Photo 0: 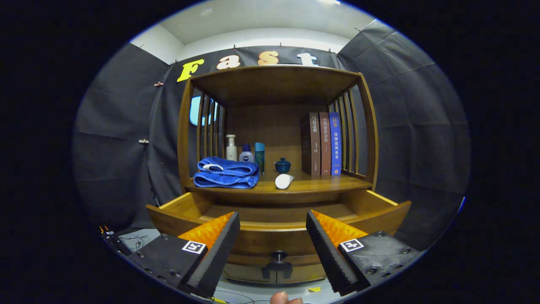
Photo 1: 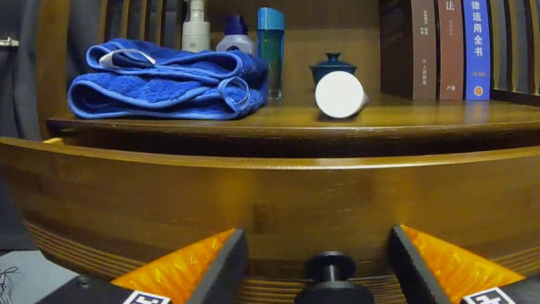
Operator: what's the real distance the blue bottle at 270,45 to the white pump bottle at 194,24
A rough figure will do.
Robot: Approx. 125 mm
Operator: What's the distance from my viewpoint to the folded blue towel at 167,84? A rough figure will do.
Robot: Approx. 234 mm
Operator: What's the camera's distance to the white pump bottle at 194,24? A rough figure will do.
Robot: Approx. 397 mm
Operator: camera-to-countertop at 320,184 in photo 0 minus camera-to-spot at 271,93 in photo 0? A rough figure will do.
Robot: Approx. -137 mm
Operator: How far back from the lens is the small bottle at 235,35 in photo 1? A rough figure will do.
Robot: Approx. 417 mm
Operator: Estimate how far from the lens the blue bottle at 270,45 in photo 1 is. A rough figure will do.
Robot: Approx. 387 mm
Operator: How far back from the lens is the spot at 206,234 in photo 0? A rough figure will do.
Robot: Approx. 88 mm
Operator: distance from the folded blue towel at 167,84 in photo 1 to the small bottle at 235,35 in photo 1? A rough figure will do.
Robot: Approx. 230 mm
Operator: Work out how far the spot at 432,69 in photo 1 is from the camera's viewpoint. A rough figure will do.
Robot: Approx. 341 mm
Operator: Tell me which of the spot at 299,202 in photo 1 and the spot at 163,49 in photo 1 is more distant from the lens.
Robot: The spot at 163,49 in photo 1
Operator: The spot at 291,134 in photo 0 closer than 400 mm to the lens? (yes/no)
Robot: No
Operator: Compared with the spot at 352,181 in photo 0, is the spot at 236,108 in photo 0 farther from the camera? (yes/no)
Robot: Yes
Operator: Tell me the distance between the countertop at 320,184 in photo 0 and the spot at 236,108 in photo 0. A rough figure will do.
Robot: Approx. 576 mm
